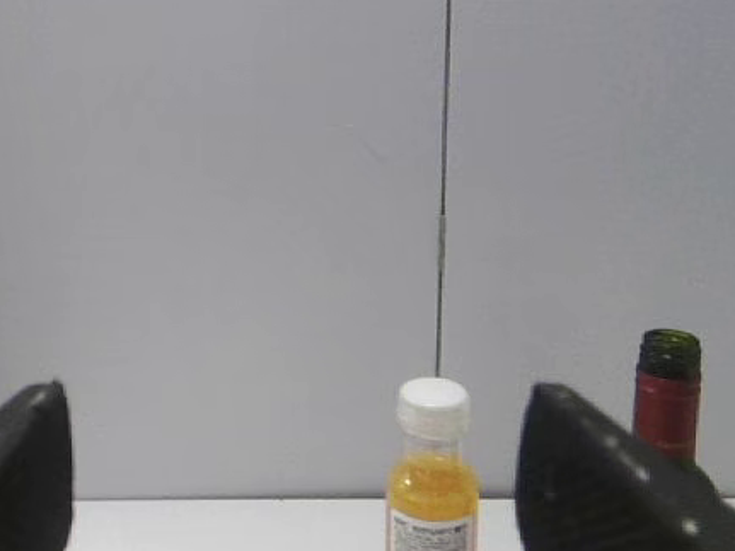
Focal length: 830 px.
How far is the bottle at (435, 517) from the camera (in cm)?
42.0
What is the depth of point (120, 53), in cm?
56.3
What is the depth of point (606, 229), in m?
0.585
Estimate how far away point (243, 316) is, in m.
0.605
